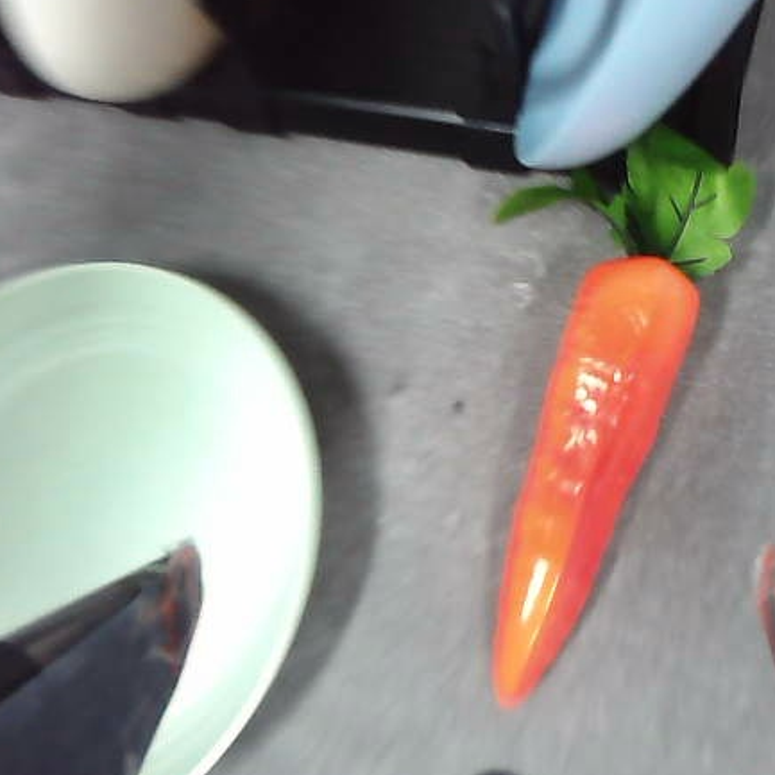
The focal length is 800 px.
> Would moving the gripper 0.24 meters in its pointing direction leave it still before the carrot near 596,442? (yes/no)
No.
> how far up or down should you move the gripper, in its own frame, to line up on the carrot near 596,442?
0.023 meters down.
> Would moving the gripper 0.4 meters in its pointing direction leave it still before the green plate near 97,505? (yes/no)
No.
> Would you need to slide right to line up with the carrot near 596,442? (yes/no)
Yes.
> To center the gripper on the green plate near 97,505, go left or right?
Left.
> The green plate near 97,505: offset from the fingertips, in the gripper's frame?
0.143 meters left, then 0.068 meters down, then 0.152 meters forward.
